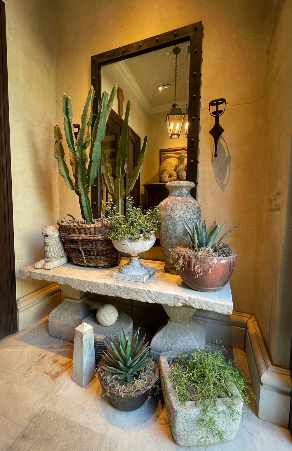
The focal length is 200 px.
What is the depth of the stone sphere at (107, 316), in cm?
128.0
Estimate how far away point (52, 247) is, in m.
1.367
